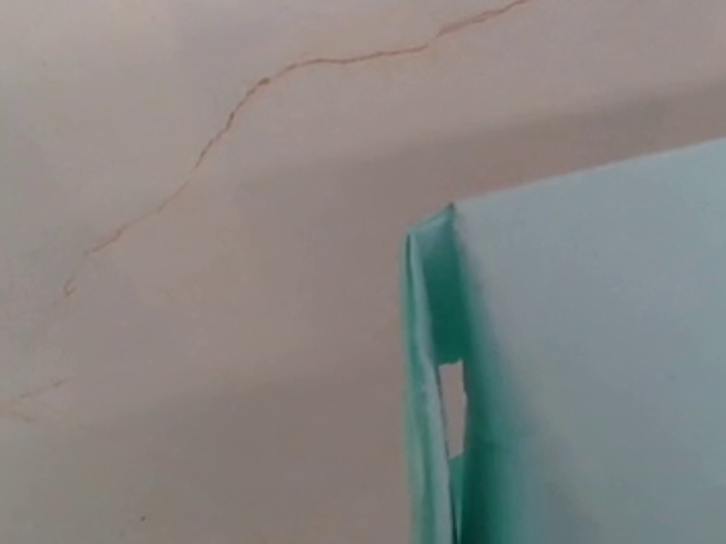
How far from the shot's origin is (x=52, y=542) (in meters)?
0.144

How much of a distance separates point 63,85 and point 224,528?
10.8 centimetres

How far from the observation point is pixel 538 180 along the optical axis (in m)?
0.173

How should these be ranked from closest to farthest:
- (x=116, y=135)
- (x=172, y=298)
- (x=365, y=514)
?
(x=365, y=514)
(x=172, y=298)
(x=116, y=135)

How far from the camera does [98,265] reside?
0.170 metres

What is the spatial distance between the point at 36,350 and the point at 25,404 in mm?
11

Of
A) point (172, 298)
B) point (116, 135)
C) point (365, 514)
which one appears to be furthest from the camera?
point (116, 135)

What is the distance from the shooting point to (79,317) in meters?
0.165

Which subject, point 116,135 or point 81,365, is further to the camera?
point 116,135

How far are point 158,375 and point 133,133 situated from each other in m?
0.058

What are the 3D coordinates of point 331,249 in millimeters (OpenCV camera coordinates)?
(-6, -5, 169)

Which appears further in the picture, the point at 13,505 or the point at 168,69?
the point at 168,69

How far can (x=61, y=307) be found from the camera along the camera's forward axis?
16.6cm

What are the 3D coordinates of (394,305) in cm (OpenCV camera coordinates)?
(0.6, 0.7, 16.1)

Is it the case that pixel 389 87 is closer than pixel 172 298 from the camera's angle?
No

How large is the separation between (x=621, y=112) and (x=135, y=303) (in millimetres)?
112

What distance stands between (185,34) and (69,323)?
7.5 centimetres

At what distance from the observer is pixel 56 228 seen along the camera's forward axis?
17.5 centimetres

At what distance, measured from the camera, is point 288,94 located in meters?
0.189

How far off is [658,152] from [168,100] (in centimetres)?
10.9

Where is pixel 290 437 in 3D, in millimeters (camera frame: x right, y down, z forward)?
(-13, 30, 150)

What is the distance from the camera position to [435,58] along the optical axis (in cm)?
19.1

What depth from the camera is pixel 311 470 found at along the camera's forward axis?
0.147 metres
